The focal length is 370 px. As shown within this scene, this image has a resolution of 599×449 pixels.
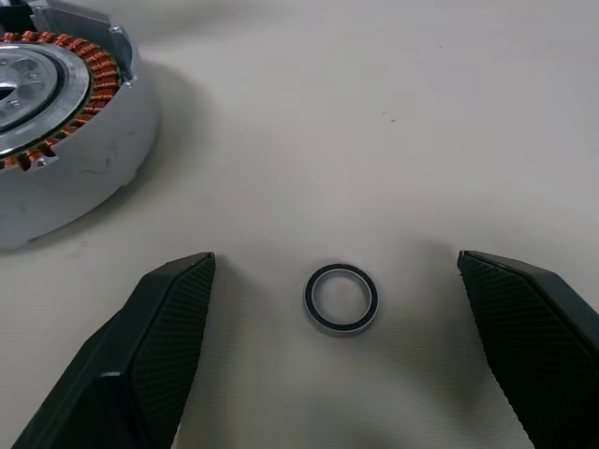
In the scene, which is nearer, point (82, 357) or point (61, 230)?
point (82, 357)

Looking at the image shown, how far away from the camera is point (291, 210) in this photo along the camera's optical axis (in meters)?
0.113

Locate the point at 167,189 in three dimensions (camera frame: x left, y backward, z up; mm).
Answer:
(42, -121, 11)

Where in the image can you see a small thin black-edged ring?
(341, 298)

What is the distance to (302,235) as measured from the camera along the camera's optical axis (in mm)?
109

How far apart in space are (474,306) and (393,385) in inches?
1.05

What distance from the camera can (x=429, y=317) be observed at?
9.6 cm

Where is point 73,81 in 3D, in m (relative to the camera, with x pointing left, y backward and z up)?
(0.071, -0.117, 0.046)

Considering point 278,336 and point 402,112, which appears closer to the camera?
point 278,336

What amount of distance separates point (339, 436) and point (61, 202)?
9.8 cm

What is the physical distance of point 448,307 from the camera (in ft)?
0.319

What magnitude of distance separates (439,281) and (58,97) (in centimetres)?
12.5

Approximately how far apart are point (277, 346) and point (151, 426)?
3.7 cm

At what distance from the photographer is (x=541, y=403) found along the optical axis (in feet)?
0.216

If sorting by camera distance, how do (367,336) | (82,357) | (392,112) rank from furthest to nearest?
(392,112), (367,336), (82,357)

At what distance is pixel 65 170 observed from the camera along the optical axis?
0.340ft

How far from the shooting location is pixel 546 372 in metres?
0.065

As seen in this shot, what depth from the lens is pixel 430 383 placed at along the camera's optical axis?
0.289ft
